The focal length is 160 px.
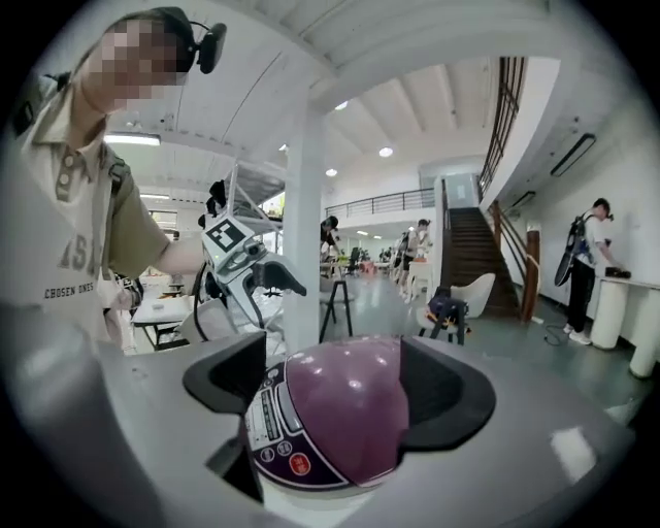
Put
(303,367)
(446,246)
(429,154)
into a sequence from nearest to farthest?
(303,367)
(446,246)
(429,154)

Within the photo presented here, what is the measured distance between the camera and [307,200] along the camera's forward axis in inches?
47.55

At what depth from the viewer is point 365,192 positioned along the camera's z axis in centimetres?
698.7

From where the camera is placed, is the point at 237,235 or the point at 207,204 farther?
the point at 207,204

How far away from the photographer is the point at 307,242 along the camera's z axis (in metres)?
1.230

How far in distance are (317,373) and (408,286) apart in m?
2.922

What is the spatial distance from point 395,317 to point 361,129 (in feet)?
21.903

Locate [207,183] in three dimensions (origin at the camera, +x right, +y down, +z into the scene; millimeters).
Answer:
(-3020, -1816, 2836)

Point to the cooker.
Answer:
(340,414)

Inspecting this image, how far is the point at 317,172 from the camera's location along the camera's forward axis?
126.7 cm

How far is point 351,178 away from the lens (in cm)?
733.3

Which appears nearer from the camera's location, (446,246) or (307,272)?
(307,272)

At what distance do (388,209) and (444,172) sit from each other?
294.9 centimetres

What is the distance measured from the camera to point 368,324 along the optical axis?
194.3 cm

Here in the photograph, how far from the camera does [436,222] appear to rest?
2141 mm

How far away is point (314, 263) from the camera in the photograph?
1.295 metres

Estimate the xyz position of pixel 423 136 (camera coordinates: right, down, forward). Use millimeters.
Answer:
(3809, -5324, 5108)

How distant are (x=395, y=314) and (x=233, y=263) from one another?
247.1 centimetres
